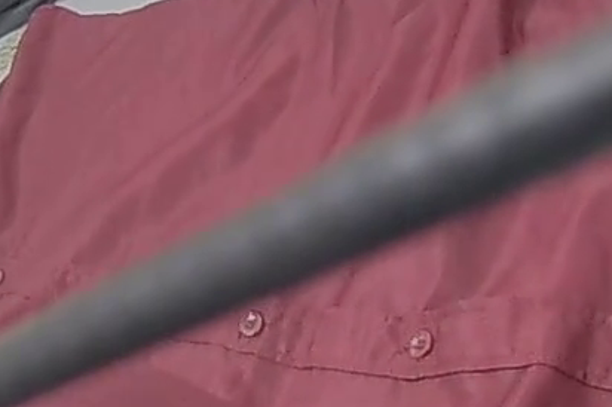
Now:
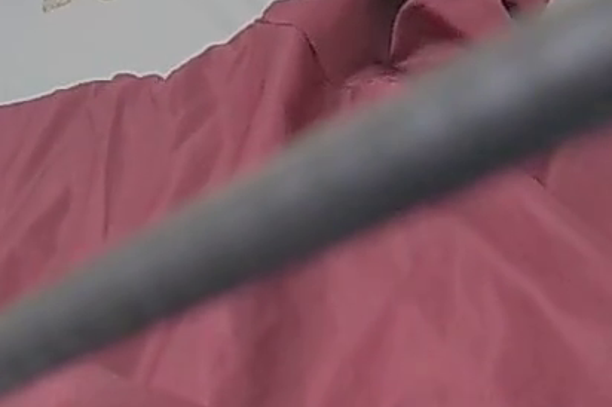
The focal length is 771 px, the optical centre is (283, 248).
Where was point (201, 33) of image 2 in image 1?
out of view
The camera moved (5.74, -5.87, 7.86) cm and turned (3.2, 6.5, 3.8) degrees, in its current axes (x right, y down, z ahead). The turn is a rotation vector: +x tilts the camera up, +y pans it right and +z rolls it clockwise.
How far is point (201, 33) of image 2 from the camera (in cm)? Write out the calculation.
In image 1: out of view, so can't triangulate
Estimated depth: about 43.7 cm
